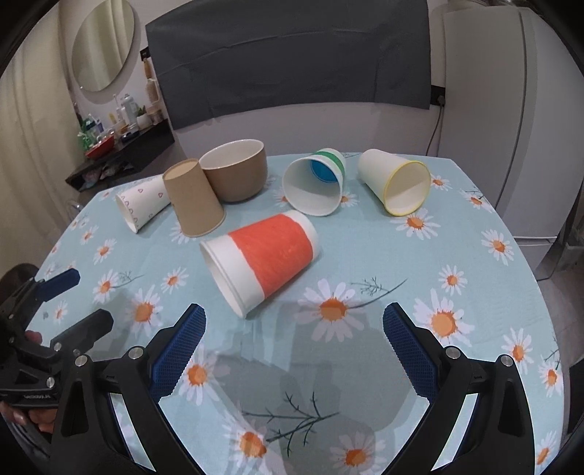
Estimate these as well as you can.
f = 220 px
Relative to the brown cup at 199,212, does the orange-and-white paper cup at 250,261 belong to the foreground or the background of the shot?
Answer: The foreground.
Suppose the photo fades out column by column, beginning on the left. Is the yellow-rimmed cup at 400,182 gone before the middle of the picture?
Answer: No.
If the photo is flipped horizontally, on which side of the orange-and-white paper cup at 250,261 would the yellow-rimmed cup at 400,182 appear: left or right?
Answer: Left.
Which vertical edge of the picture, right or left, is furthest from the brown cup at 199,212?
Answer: Right.
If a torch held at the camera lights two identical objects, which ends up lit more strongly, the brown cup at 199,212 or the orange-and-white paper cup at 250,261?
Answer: The orange-and-white paper cup.
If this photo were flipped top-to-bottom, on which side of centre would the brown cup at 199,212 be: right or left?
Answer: Left.
